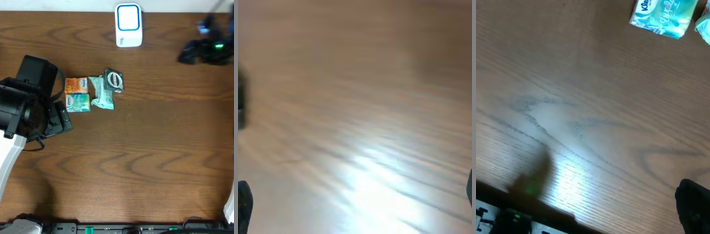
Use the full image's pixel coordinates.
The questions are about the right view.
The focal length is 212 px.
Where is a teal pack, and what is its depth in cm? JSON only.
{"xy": [665, 15], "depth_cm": 26.6}
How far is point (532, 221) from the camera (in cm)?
34.8
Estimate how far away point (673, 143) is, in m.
0.336
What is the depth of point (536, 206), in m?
0.366
